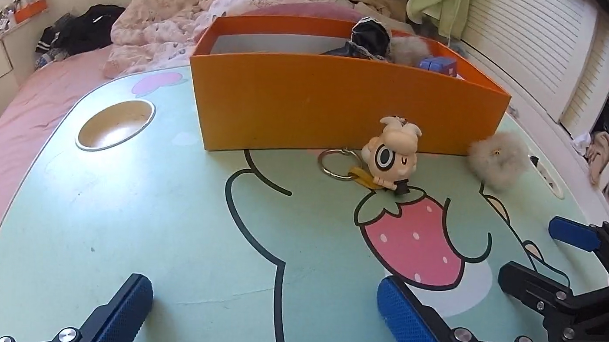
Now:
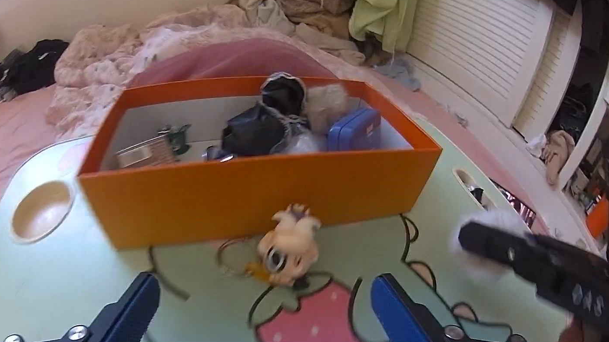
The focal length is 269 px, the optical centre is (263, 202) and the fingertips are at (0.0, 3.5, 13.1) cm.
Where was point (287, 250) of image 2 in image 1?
[396, 147]
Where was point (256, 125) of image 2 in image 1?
[352, 54]
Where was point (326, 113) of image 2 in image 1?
[411, 56]
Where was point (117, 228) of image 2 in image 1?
[216, 123]
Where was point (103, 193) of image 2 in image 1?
[213, 77]
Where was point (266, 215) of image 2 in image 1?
[364, 129]
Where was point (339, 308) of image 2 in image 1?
[434, 220]
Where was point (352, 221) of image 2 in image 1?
[434, 152]
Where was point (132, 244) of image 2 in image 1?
[226, 145]
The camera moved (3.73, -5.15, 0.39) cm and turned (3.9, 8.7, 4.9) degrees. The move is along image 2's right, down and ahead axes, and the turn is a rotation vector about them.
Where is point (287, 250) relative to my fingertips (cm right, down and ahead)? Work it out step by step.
Same point in image 1: (396, 147)
Lens distortion: too large to triangulate
Depth ≈ 13.8 cm
Right of the camera = (x − centre x) × depth ÷ focal length = (287 − 263) × 13.8 ÷ 269 = 1.2 cm
Down from the camera = (y − centre y) × depth ÷ focal length = (250 − 202) × 13.8 ÷ 269 = 2.5 cm
From the fingertips = (right, down, depth) − fingertips = (1.2, 2.5, 13.8) − (0.0, 3.5, 13.1) = (1.2, -1.0, 0.7) cm
Would closing now pinch that exact spot? maybe
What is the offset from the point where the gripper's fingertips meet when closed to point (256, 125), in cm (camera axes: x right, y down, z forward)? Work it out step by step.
Same point in image 1: (352, 54)
Lens distortion: too large to triangulate
Depth ≈ 21.3 cm
Right of the camera ≈ -0.6 cm
Down from the camera ≈ -6.3 cm
From the fingertips = (right, down, depth) − fingertips = (-0.6, -6.3, 21.3) − (0.0, 3.5, 13.1) = (-0.6, -9.8, 8.2) cm
Would closing now pinch that exact spot? no
